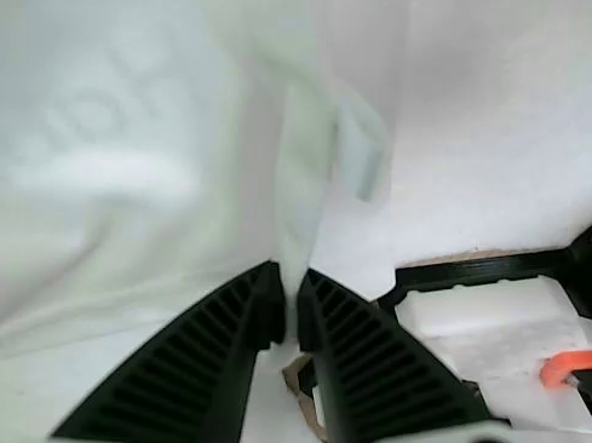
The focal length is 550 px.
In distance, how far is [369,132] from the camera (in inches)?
5.28

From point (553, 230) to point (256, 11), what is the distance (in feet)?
0.381

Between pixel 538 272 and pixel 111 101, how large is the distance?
5.64 inches

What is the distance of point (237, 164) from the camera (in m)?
0.136

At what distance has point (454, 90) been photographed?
0.423 ft

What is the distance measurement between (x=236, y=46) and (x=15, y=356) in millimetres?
126

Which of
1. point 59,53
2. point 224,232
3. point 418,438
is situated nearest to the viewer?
point 418,438

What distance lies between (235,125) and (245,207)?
0.026 m

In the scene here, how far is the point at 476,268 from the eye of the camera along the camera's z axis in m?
0.178

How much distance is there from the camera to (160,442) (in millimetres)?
82

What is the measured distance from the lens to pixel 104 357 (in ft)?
0.607

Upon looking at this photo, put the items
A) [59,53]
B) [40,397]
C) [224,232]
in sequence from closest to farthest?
[59,53] < [224,232] < [40,397]

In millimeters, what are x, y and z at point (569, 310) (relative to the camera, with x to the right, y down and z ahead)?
(89, 29, 178)

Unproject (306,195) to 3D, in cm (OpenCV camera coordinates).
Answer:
(0.3, -0.7, 14.2)

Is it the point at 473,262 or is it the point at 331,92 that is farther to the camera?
the point at 473,262

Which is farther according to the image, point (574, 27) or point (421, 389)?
point (574, 27)

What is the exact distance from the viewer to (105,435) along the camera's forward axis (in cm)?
8.3

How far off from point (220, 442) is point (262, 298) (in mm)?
34

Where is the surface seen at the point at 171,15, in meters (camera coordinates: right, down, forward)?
(-0.025, -0.041, 0.109)

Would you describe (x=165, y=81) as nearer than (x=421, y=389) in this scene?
No

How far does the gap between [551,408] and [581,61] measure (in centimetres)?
12.6

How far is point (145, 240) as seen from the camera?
0.495 feet

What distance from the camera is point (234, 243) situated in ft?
0.509
